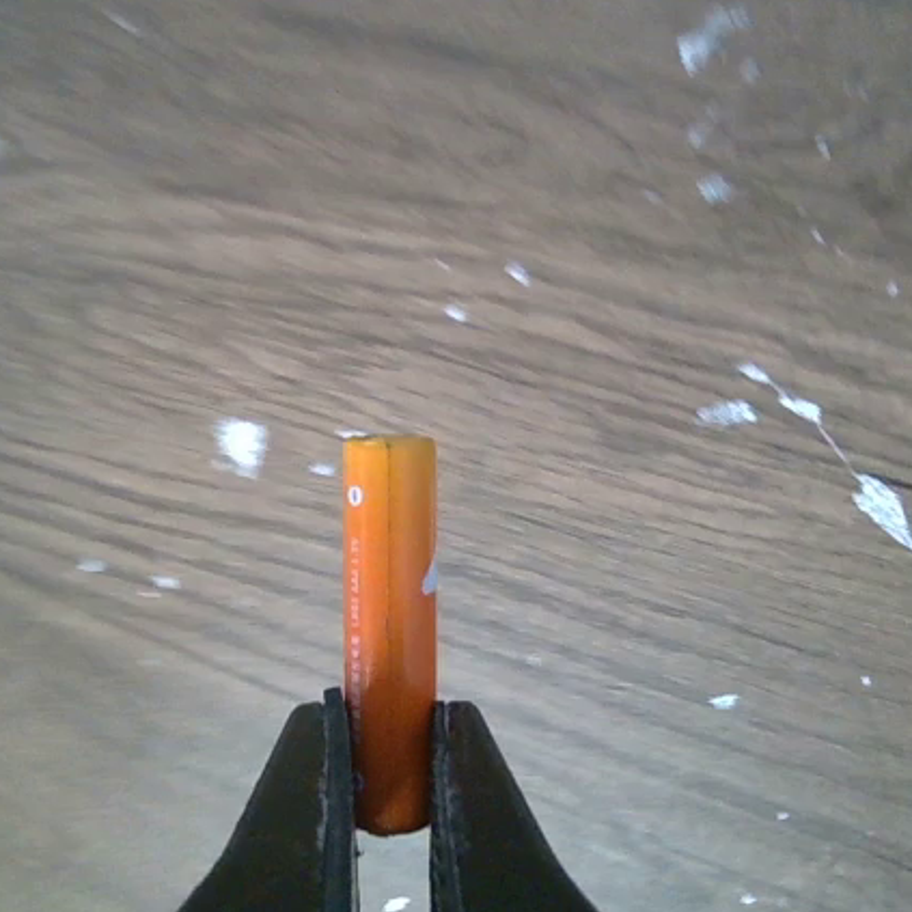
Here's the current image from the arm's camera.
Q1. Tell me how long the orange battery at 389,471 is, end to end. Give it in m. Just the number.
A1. 0.042

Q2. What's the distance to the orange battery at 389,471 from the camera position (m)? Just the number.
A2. 0.089

